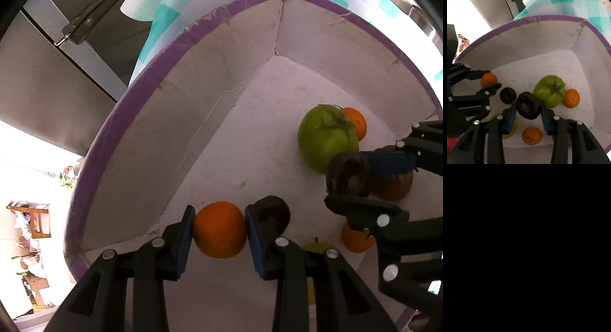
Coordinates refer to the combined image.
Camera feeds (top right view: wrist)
1. What's the dark wrinkled fruit located at <529, 105>'s width, in centimeters? Roughly is fine. Answer in a sentence.
The dark wrinkled fruit located at <529, 105> is approximately 4 centimeters in width.
2. Range to the green tomato located at <549, 91>, in centimeters? Roughly is fine. Answer in a sentence.
The z-distance from the camera to the green tomato located at <549, 91> is 13 centimeters.
3. What's the camera depth reading for the dark wrinkled fruit located at <529, 105>, in centimeters? Roughly is fine. Answer in a sentence.
The dark wrinkled fruit located at <529, 105> lies at roughly 11 centimeters from the camera.
4. Distance of the small orange located at <571, 98> relative to the dark wrinkled fruit located at <529, 105>, in centimeters? Roughly is fine. Answer in a sentence.
Taking depth into account, the dark wrinkled fruit located at <529, 105> and the small orange located at <571, 98> are 10 centimeters apart.
